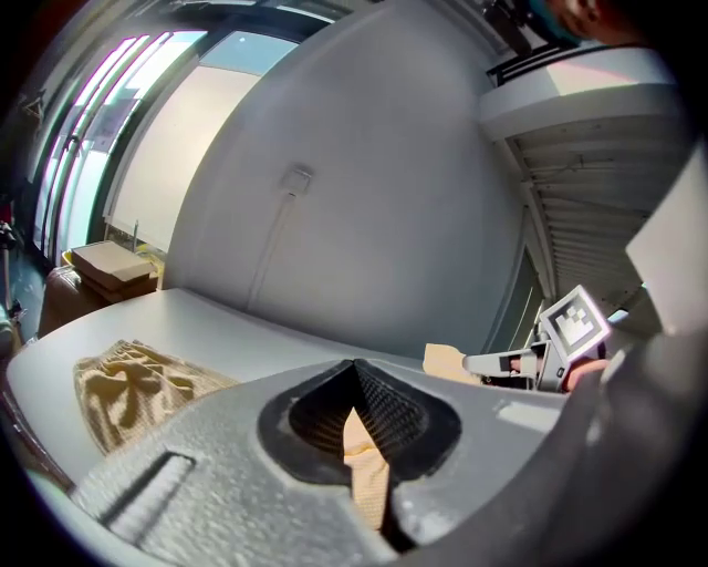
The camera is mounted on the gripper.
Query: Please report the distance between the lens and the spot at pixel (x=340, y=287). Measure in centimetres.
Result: 68.2 cm
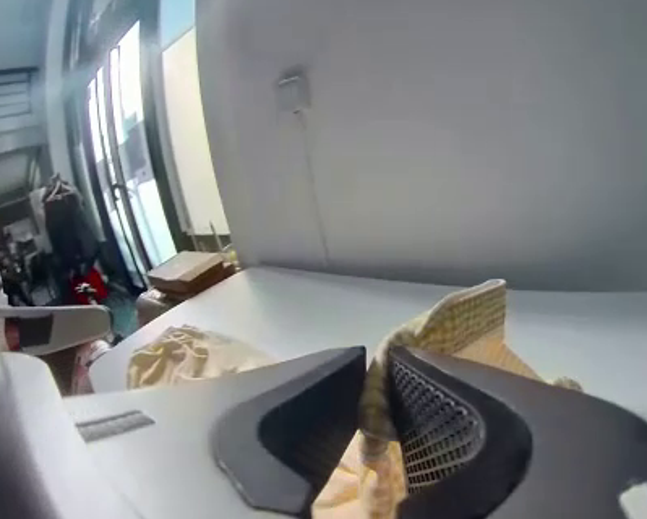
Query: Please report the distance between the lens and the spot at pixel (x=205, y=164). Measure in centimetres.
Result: 129.2 cm
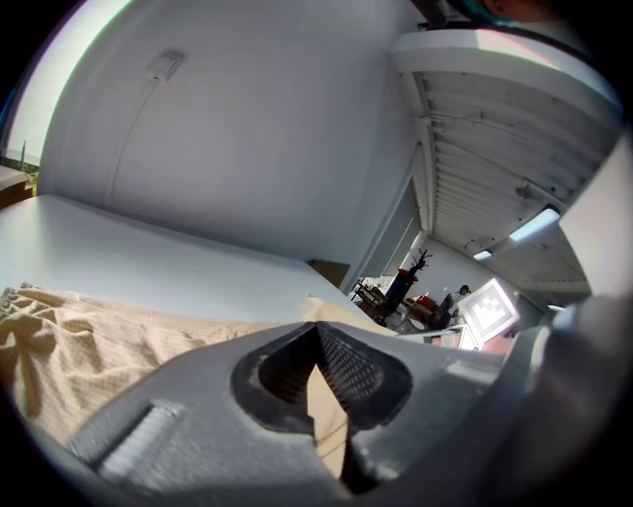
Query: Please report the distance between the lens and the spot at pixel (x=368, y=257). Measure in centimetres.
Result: 169.6 cm
